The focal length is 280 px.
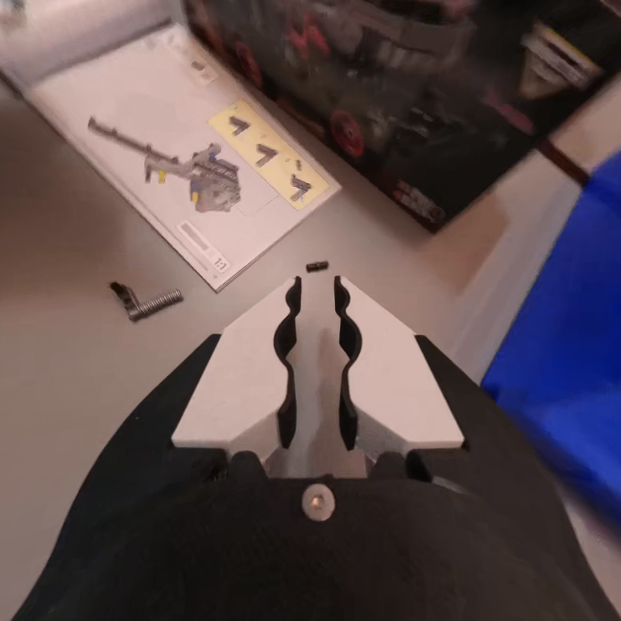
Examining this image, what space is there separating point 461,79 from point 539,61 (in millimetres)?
32

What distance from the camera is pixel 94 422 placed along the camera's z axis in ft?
0.55

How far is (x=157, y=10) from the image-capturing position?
0.22 metres

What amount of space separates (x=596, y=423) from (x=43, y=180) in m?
0.43

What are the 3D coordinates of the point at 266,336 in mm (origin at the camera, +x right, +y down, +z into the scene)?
(-14, 9, 93)

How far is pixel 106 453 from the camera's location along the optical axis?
62mm

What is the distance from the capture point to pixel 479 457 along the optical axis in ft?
0.20

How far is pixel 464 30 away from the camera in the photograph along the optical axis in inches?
4.77

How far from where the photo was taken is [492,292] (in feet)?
0.74

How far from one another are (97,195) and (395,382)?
0.743 ft

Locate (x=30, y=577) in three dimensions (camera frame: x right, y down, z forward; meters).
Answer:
(-0.141, 0.135, 0.151)

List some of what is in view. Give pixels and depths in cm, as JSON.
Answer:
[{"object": "grey table", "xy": [71, 369], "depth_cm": 17.2}, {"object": "small black pin", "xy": [317, 266], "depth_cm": 20.6}, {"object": "black Lego box", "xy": [401, 94], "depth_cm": 16.0}, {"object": "open instruction booklet", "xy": [199, 171], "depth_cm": 20.9}, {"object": "metal spring", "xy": [156, 305], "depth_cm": 18.3}]

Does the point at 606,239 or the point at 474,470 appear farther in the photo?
the point at 606,239

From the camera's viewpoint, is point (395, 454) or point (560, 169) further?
point (560, 169)

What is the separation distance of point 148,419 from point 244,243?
154 mm

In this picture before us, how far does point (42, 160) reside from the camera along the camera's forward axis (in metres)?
0.19

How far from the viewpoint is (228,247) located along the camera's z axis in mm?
201

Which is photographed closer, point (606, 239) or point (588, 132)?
point (606, 239)
